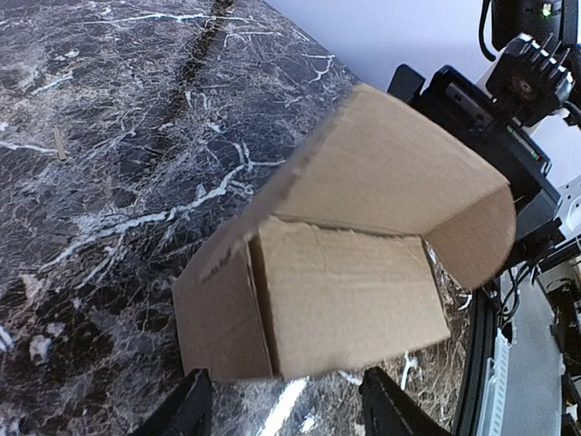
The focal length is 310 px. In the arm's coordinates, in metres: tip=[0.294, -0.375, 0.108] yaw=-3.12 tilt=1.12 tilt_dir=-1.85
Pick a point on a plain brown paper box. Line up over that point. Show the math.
Plain brown paper box: at (313, 283)
Where the gripper would land: (290, 384)
Error right in the picture ~ 0.006 m
Error up in the picture ~ 0.035 m
Picture right, in the arm's axes = (cos(yaw), sin(yaw)) = (cos(-3.12), sin(-3.12)) = (-1.000, -0.022)
Picture up, in the arm's axes = (-sin(yaw), cos(yaw)) = (0.022, -1.000)
Move = error right * picture right + error up * picture up = 0.006 * (-1.000, -0.022) + 0.035 * (0.022, -1.000) = (-0.005, -0.035) m
Goal = tip + move = (0.294, -0.375) + (-0.005, -0.035) = (0.289, -0.410) m
Length of the move = sqrt((-0.005)**2 + (-0.035)**2) = 0.035 m
Lined up already (within 0.02 m)? 0.035 >= 0.02, so no
